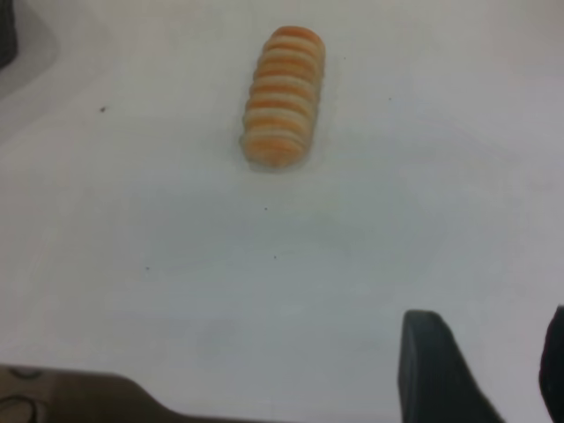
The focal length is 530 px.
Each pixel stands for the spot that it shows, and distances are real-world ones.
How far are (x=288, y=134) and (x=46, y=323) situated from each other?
0.249 m

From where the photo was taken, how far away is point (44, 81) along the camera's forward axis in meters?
0.535

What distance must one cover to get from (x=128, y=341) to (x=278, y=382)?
122mm

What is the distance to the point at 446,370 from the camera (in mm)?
97

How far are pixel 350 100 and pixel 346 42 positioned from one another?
72 millimetres

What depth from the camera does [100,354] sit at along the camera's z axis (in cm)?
41.9

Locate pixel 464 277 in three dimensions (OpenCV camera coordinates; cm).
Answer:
(15.3, 5.0, 44.1)

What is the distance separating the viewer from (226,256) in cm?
45.2

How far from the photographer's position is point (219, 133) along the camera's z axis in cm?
50.5

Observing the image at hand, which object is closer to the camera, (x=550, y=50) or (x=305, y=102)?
(x=305, y=102)

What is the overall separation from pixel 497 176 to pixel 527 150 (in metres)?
0.041

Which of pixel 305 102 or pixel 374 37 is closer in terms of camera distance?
pixel 305 102

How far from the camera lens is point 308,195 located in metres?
0.475

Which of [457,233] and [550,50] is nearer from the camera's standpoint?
[457,233]

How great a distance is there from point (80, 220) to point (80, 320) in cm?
8.9

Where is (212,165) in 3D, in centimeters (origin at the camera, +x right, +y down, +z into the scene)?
(-5.9, -4.7, 49.1)

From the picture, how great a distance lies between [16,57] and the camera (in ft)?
1.801

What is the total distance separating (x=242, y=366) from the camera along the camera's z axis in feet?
1.357

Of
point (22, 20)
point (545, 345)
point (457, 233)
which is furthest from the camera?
point (22, 20)

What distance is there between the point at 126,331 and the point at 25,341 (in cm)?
7.8

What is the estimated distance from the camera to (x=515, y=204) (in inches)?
18.41

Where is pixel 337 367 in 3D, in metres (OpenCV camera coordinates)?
(0.046, 0.116, 0.412)

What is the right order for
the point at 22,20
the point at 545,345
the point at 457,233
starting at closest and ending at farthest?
the point at 545,345 < the point at 457,233 < the point at 22,20
